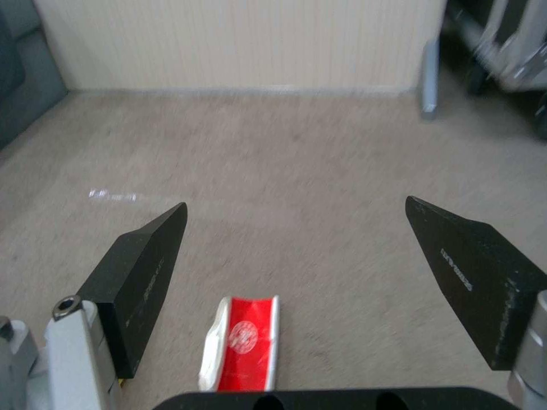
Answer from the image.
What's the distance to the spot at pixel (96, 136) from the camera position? 80.5 centimetres.
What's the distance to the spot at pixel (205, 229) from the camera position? 56.3 centimetres.
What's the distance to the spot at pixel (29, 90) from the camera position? 85.6 centimetres.
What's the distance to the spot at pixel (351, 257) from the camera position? 49.4 centimetres.
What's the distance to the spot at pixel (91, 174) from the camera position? 70.3 centimetres.
